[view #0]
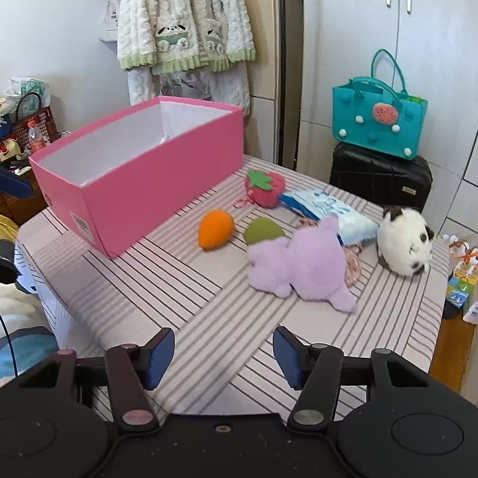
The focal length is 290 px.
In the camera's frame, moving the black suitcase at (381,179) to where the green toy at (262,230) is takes 45cm to the left, 24cm down and 46cm back.
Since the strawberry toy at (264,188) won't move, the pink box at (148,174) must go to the right in the image to meet it.
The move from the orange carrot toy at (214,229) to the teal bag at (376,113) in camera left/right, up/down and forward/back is 45cm to the right, 41cm up and 34cm forward.
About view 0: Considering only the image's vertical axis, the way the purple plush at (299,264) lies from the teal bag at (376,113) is down.
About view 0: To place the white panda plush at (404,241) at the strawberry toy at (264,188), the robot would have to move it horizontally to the left in the image.
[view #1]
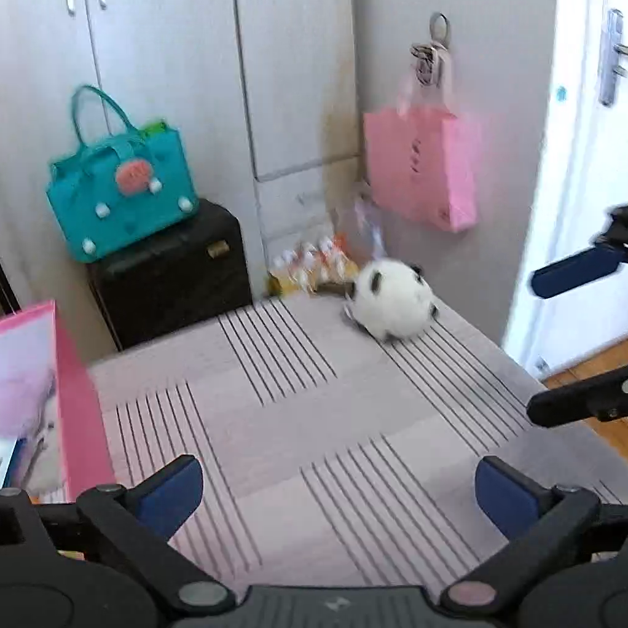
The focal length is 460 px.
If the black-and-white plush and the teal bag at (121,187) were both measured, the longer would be the teal bag.
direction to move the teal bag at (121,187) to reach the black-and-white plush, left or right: right
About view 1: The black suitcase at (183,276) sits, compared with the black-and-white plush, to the left in the photo.
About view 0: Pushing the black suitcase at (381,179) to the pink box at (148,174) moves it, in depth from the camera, closer
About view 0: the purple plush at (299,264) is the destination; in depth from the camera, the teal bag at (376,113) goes closer
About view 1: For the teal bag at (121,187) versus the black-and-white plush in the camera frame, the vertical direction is up.
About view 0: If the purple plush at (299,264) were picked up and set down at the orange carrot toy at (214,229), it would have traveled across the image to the left.
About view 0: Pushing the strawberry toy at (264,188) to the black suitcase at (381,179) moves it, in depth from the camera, farther
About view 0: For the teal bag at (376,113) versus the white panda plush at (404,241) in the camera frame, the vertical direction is up.
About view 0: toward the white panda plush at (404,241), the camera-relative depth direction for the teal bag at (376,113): closer
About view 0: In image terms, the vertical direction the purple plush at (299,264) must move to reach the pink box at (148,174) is up.
